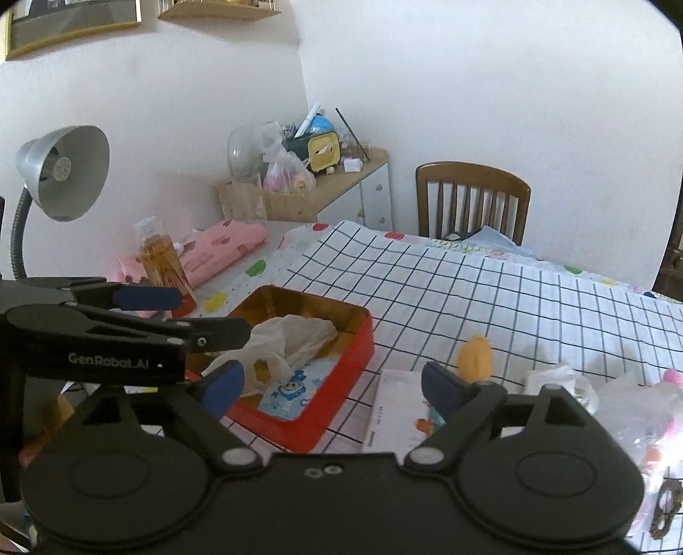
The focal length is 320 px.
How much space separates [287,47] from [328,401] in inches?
52.34

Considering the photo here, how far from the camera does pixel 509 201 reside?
0.973 metres

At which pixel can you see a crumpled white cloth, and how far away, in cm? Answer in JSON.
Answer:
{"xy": [295, 337], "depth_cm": 41.4}

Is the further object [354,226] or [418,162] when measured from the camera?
[418,162]

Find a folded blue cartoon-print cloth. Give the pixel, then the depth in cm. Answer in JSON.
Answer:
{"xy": [290, 392], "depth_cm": 35.8}

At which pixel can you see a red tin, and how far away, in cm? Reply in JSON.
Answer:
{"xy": [341, 366], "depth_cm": 33.6}

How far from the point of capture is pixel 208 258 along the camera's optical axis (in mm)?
672

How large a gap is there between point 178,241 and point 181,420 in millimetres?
894

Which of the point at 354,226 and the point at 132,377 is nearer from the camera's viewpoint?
the point at 132,377

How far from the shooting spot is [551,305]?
0.427m

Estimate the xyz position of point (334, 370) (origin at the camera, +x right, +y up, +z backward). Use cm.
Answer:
(-0.1, -8.1, -32.1)

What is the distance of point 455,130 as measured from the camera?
102.6 centimetres

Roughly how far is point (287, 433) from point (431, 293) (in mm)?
323

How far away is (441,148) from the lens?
109.6 centimetres

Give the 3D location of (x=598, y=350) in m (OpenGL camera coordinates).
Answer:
(0.380, -0.084, -0.335)

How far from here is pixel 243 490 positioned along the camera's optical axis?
0.047m

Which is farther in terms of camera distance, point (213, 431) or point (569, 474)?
point (213, 431)

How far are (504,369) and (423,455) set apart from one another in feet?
1.191

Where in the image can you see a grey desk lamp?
(64, 170)

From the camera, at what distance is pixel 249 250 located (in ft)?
2.281

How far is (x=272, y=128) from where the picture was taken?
0.891 metres
